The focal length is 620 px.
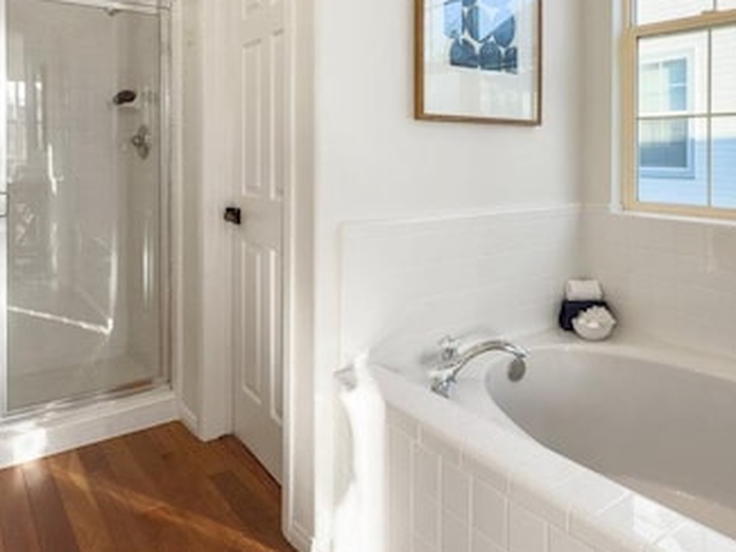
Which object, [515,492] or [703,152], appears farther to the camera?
[703,152]

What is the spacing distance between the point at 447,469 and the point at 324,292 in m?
0.61

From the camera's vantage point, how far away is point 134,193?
3.09 m

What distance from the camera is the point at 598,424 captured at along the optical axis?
200 cm

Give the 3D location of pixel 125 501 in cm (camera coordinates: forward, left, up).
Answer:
(230, 72, -69)

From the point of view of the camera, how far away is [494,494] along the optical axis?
49.4 inches

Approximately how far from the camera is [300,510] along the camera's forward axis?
6.46 ft

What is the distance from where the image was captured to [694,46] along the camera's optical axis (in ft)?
6.19

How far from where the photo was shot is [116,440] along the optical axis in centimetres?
277

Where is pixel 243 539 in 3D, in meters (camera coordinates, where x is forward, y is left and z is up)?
(2.04, 0.32, -0.74)

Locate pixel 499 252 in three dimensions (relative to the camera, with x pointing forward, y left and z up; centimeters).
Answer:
(209, -46, 9)

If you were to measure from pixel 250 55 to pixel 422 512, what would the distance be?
66.2 inches

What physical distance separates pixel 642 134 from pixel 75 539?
7.26 ft

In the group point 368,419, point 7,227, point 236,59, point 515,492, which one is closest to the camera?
point 515,492

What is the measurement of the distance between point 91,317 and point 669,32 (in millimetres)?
2779

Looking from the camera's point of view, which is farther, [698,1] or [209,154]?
[209,154]

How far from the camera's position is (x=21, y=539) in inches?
85.1

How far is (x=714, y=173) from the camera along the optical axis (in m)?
1.89

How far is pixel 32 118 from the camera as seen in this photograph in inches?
116

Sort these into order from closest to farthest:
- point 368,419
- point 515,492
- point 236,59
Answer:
1. point 515,492
2. point 368,419
3. point 236,59

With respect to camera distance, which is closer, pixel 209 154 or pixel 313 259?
pixel 313 259

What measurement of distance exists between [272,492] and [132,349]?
3.90 feet

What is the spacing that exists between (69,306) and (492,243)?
6.70 feet
